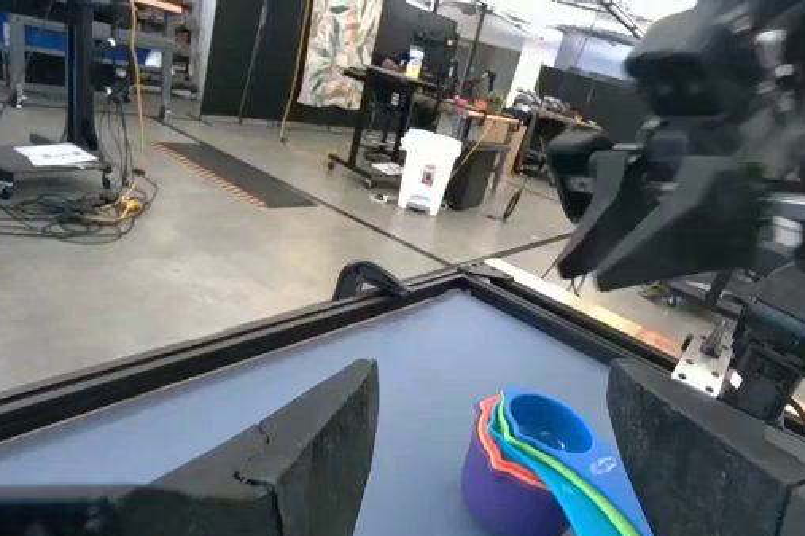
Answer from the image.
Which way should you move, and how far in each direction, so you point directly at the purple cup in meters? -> Move the gripper 0.029 metres to the right and 0.169 metres down.
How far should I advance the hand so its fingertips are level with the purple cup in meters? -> Roughly 0.144 metres ahead of the tips.
